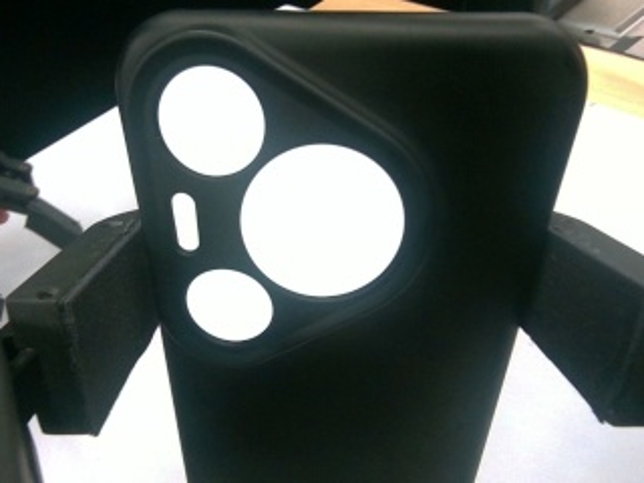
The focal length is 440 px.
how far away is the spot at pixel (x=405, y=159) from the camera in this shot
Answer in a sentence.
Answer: The distance between the lens and the spot at pixel (x=405, y=159) is 7.3cm.
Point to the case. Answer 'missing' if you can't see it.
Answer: (x=349, y=401)
